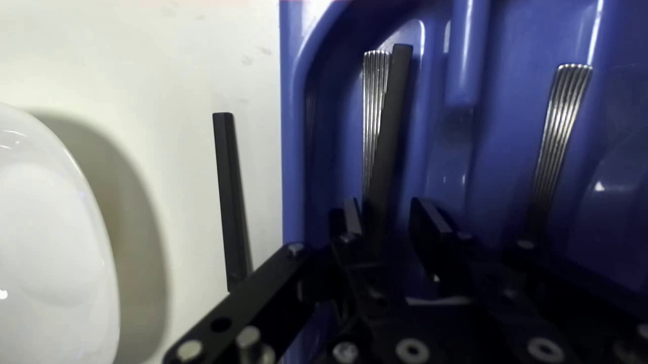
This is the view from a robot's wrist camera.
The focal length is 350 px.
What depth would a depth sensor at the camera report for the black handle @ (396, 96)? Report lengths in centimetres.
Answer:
16.4
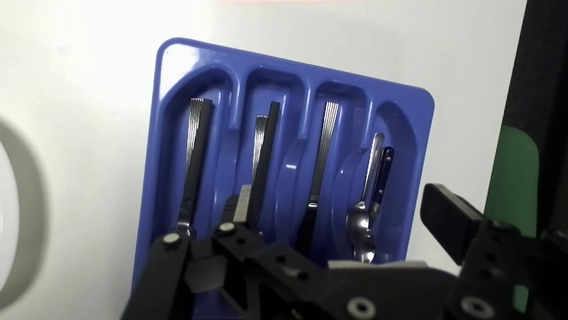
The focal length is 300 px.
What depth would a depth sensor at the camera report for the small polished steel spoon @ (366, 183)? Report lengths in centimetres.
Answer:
35.7
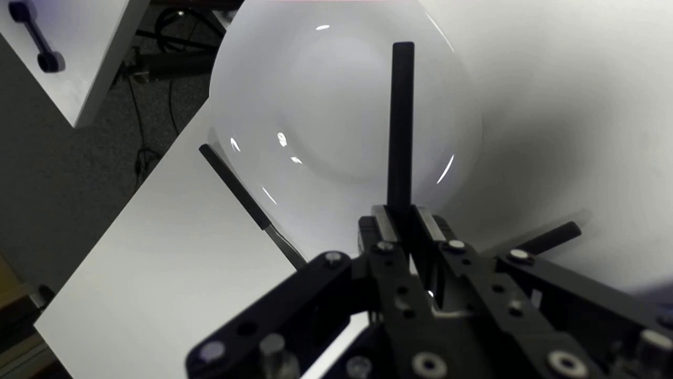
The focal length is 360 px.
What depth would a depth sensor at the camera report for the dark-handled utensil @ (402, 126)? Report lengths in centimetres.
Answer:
16.4
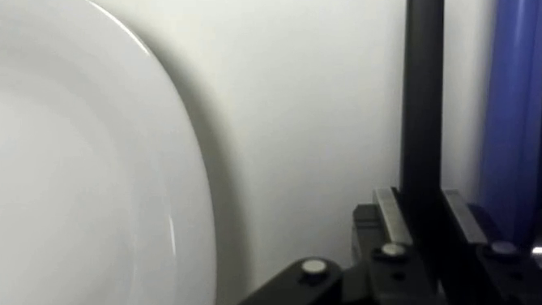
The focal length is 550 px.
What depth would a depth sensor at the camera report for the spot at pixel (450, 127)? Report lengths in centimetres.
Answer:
22.9
